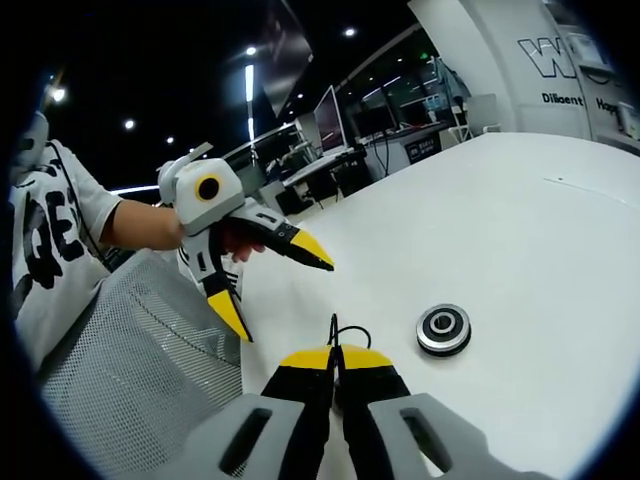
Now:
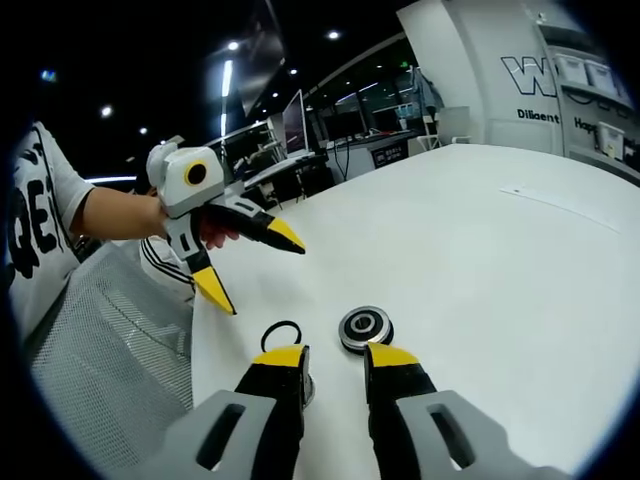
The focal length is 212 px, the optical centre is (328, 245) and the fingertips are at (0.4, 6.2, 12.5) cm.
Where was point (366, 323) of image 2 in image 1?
[446, 323]
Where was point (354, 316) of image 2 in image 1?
[433, 315]
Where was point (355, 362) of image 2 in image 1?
[430, 364]
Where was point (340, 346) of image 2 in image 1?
[416, 347]
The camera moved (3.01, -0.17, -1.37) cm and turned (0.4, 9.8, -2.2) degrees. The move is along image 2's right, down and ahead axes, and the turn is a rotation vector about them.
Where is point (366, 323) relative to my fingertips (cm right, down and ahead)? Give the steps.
Same point in image 1: (446, 323)
Lens distortion: too large to triangulate
Depth by eye ≈ 15.9 cm
Right of the camera ≈ 3.0 cm
Down from the camera ≈ 6.2 cm
From the fingertips = (right, down, depth) - fingertips = (3.0, 6.2, 15.9) - (0.4, 6.2, 12.5) = (2.6, 0.0, 3.4) cm
Between the fingers? no
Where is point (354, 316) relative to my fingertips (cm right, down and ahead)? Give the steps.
Same point in image 1: (433, 315)
Lens distortion: too large to triangulate
Depth by eye ≈ 16.9 cm
Right of the camera ≈ 2.2 cm
Down from the camera ≈ 5.9 cm
From the fingertips = (right, down, depth) - fingertips = (2.2, 5.9, 16.9) - (0.4, 6.2, 12.5) = (1.8, -0.3, 4.4) cm
Between the fingers? no
